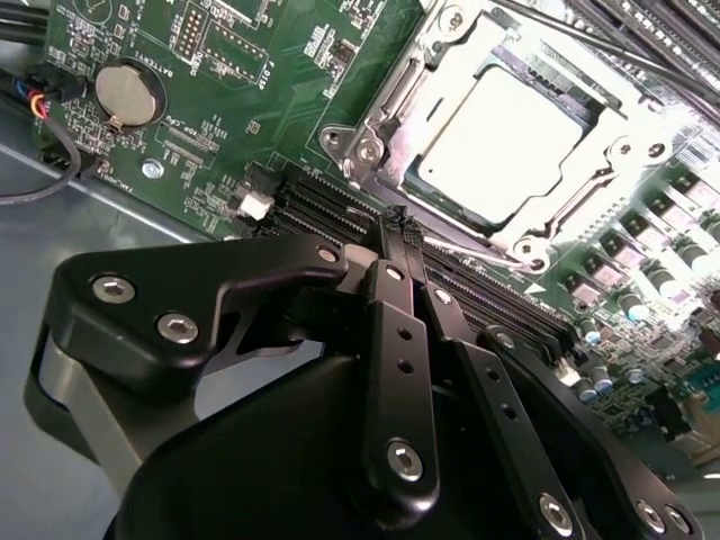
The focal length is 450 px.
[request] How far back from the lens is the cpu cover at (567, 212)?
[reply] 160 millimetres
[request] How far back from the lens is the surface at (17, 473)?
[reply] 225 millimetres
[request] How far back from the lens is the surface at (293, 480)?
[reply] 62 millimetres
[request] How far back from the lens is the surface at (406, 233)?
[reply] 152 millimetres
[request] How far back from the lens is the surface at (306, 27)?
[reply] 136 millimetres
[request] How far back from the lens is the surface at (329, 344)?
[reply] 112 millimetres
